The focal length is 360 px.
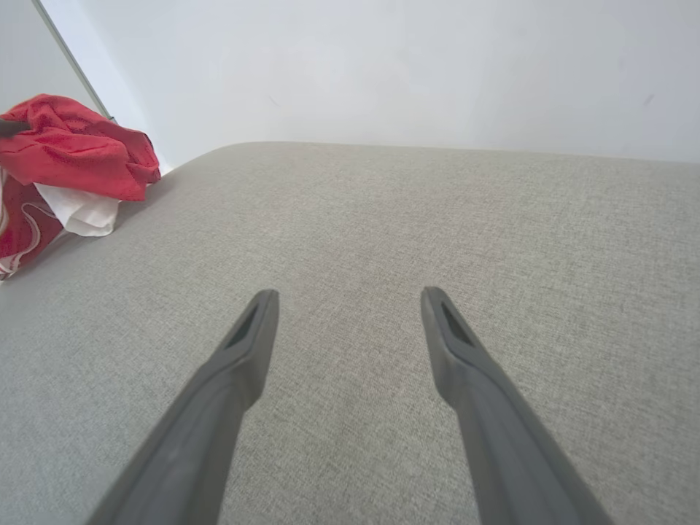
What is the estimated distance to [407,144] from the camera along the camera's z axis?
1.864ft

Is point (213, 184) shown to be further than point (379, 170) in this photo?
Yes

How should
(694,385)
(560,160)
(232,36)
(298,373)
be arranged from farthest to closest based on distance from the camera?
(232,36)
(560,160)
(298,373)
(694,385)

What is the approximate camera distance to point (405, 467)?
0.131 meters

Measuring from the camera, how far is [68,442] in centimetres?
19.5

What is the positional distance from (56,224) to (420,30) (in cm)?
49.2

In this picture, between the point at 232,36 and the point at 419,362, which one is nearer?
the point at 419,362

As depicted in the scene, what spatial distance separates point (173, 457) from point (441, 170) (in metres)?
0.297

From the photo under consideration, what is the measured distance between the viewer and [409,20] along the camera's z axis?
18.34 inches

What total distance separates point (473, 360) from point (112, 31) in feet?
3.708

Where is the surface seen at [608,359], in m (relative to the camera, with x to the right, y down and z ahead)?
(0.108, 0.040, 0.141)

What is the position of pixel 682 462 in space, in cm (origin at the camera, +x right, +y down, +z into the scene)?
(11.3, 6.7, 10.7)

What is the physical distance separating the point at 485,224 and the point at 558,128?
29.1 cm

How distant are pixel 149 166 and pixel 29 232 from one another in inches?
5.71

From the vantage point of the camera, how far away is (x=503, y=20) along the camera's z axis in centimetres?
40.4

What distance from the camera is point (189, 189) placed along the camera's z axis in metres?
0.427

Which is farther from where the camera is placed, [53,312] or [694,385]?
[53,312]

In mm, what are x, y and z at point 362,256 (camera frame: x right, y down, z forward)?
(8, -4, 234)

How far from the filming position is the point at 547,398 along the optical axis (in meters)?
0.135

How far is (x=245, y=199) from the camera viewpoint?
0.357 metres

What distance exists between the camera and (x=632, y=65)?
35.5cm

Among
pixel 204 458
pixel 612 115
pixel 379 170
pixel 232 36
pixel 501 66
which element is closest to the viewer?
pixel 204 458

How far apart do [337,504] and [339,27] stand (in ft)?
1.917
